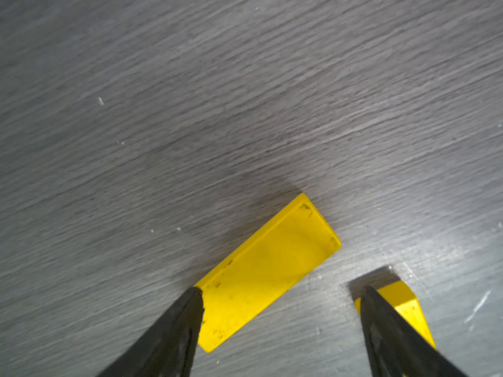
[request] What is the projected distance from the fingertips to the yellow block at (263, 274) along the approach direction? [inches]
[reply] 0.4 in
